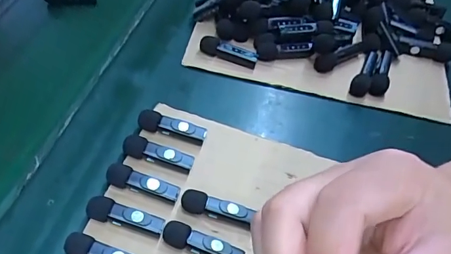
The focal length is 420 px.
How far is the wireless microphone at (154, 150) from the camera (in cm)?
37.7
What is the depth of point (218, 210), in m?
0.343
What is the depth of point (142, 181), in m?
0.351
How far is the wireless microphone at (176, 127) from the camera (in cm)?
39.6
